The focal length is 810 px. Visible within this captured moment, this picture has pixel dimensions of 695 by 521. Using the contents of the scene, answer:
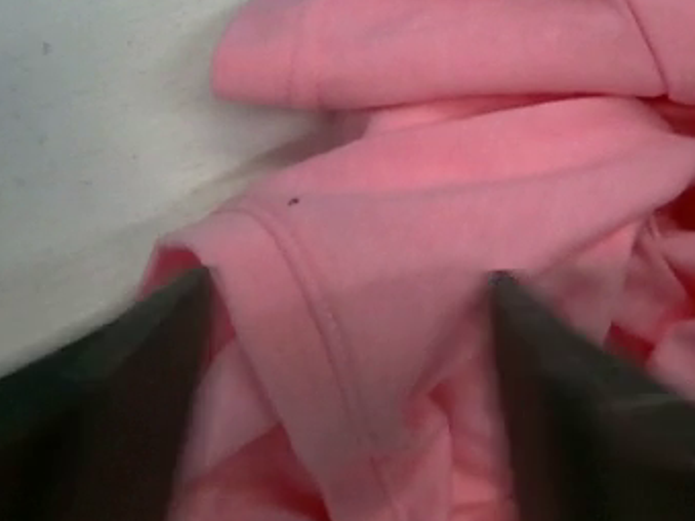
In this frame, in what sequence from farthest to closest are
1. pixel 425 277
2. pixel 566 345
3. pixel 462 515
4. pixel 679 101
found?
pixel 462 515
pixel 679 101
pixel 425 277
pixel 566 345

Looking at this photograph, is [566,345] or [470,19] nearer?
[566,345]

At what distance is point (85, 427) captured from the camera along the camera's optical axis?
88mm

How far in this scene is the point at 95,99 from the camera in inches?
8.42

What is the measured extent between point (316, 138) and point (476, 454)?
93 mm

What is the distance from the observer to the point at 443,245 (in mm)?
154

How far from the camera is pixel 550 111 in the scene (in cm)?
17.2

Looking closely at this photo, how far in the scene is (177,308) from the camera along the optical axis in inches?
4.90

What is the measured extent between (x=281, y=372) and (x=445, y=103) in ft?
0.231

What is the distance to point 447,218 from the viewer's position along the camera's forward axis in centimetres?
15.6

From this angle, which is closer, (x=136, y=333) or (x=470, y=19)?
(x=136, y=333)

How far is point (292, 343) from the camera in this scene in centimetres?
15.2

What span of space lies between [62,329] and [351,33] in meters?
0.103

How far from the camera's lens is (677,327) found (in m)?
0.178

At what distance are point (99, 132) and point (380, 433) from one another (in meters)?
0.111

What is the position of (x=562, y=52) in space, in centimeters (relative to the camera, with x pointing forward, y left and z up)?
(17.1, -4.7, 4.5)

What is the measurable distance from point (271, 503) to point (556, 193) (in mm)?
94

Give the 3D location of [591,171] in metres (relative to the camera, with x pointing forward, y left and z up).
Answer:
(0.163, -0.050, 0.018)

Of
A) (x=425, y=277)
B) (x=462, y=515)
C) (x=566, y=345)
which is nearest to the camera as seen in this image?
(x=566, y=345)

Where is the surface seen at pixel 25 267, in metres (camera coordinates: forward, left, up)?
(0.207, 0.081, -0.002)

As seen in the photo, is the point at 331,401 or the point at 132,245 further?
the point at 132,245

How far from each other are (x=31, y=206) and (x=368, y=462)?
0.356 feet

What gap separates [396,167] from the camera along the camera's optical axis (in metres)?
0.170
